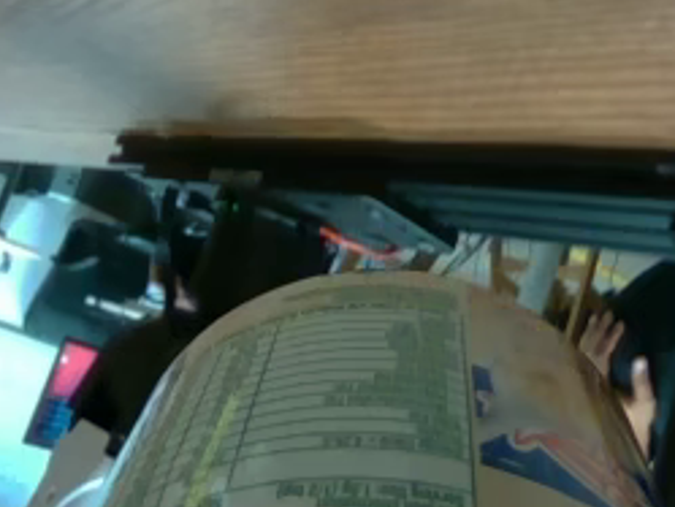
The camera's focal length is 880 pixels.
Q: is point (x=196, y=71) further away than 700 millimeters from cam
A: No.
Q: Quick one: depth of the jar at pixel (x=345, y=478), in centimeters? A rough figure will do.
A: 7
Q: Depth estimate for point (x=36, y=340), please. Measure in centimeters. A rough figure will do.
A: 384
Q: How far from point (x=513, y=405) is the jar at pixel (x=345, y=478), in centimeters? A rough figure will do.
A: 2
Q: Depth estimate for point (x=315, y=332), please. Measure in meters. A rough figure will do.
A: 0.09
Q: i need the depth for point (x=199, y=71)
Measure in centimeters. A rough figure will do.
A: 40
